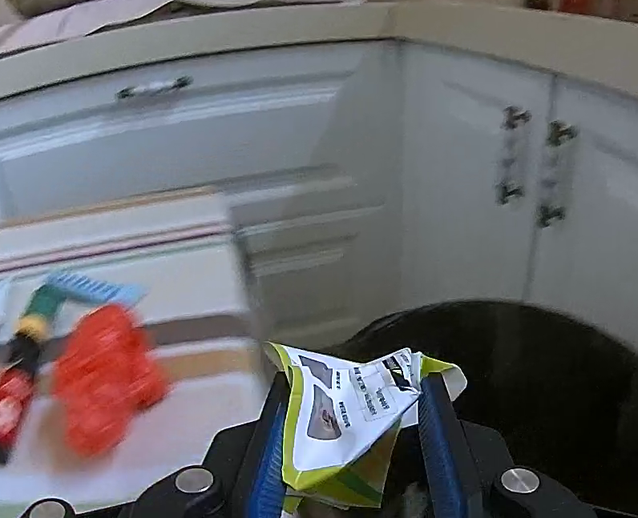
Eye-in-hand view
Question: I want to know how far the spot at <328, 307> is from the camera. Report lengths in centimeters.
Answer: 101.9 cm

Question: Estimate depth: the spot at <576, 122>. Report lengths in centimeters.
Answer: 43.5 cm

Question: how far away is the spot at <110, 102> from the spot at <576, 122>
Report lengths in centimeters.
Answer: 66.5 cm

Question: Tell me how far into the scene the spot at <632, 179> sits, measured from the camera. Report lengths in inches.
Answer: 14.9 in

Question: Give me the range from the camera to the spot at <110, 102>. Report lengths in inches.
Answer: 28.1 in

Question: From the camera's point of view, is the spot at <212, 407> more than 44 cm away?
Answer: No

